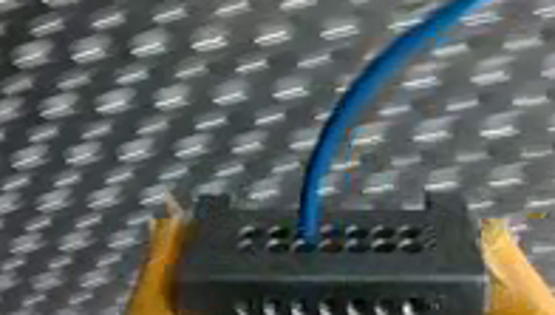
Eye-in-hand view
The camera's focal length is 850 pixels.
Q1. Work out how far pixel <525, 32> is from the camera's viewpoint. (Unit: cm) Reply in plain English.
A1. Looking through the camera, pixel <525, 32> is about 23.3 centimetres away.

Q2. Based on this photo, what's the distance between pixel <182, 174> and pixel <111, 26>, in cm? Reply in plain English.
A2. Taking depth into account, pixel <182, 174> and pixel <111, 26> are 5.8 centimetres apart.

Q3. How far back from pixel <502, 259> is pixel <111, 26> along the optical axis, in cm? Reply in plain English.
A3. Along the optical axis, pixel <111, 26> is offset behind pixel <502, 259> by 13.4 centimetres.

